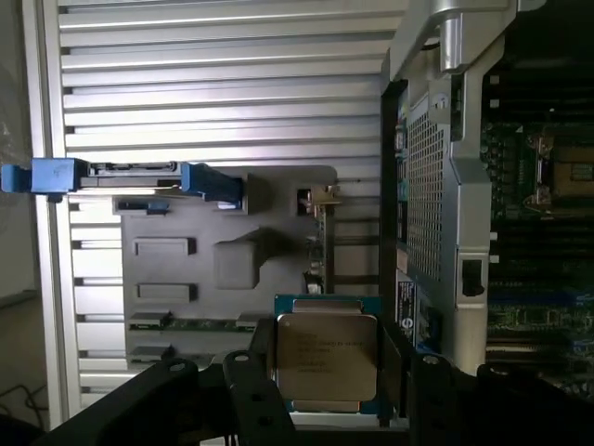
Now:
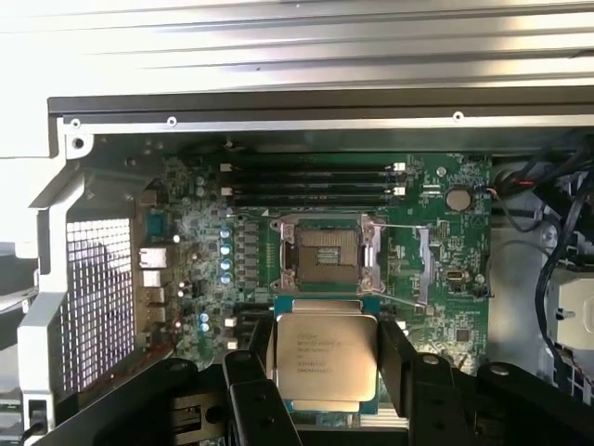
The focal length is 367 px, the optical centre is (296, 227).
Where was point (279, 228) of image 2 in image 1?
[535, 143]
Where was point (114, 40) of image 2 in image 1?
out of view
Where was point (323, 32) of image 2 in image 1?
out of view
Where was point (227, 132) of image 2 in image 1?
out of view
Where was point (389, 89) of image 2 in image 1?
out of view
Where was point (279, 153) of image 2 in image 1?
[538, 69]
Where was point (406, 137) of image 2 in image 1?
out of view
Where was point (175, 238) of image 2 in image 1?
hidden
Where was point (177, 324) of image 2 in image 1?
hidden
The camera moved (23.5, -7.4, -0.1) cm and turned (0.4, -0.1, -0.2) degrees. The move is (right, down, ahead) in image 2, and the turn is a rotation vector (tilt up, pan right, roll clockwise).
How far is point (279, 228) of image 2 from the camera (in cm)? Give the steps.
Same point in image 1: (535, 143)
Lens distortion: small
Without the rotation = (535, 143) rotated by (-0.4, 0.1, 0.2) degrees = (536, 146)
Disparity in x = 536 - 279 = 257 px
Pixels from centre = 536 - 296 = 240 px
Depth = (focal length × move right - pixels from centre × move ahead) / disparity = (367 × 23.5 - 240 × (-0.1)) / 257 = (8624.5 - (-24)) / 257 = 8648.5 / 257 = 33.7 cm
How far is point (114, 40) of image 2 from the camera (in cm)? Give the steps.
Same point in image 1: out of view, so can't triangulate
Estimated depth ≈ 18.2 cm
